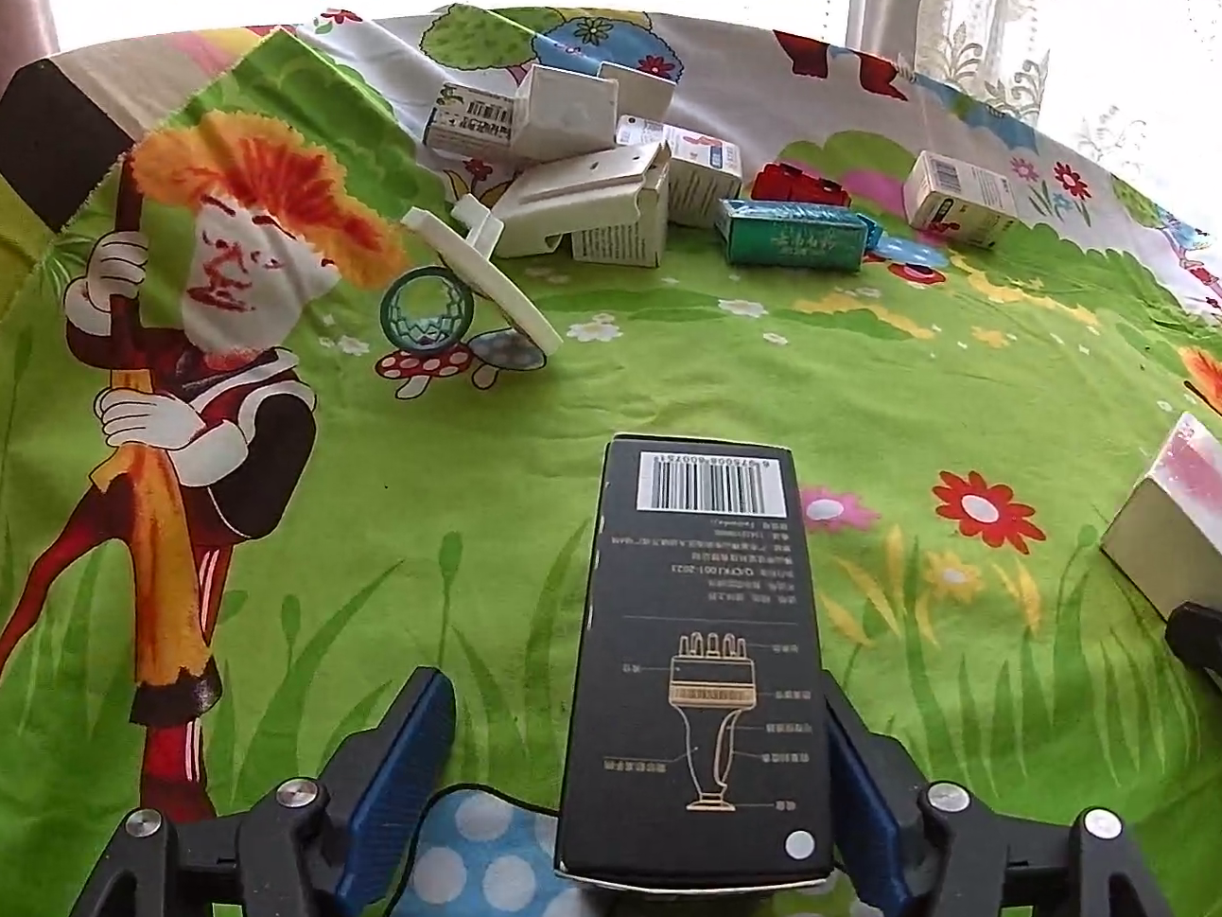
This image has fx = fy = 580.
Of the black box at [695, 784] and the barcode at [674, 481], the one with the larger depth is the barcode.
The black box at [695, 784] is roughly 4.0cm across.
